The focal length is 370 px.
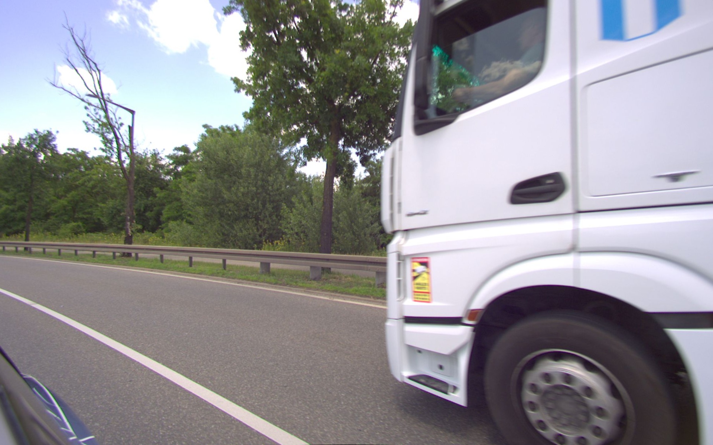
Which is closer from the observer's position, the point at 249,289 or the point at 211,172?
the point at 249,289

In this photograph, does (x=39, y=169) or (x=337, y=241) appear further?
(x=39, y=169)

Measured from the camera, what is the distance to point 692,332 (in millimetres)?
1648

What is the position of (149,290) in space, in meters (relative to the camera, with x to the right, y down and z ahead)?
(-5.82, 1.96, 10.74)

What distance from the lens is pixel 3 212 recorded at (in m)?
44.6

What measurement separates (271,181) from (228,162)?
2.87m

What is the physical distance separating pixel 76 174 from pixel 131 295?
150ft

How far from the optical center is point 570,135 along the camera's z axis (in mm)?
2018

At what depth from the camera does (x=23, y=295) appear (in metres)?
10.3

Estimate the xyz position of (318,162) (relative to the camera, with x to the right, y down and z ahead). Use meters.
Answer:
(-0.88, -1.54, 10.00)

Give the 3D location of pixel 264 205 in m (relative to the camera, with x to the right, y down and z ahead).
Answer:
(-4.96, -0.87, 21.26)

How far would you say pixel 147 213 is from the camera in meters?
38.4

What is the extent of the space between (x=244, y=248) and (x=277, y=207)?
2.80m

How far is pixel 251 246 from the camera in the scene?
61.3ft

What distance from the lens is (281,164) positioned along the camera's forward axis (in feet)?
67.3

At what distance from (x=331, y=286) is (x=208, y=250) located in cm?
1381

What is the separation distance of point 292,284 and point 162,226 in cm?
3078

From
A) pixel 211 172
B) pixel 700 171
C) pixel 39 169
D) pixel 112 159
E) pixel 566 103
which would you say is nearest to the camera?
pixel 700 171

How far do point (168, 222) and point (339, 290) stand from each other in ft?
101

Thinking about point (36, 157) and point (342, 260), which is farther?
point (36, 157)

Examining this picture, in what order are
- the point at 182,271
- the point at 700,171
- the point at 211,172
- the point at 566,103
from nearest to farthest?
the point at 700,171 < the point at 566,103 < the point at 182,271 < the point at 211,172

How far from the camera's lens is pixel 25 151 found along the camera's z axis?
23839 millimetres

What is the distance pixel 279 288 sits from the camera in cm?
985
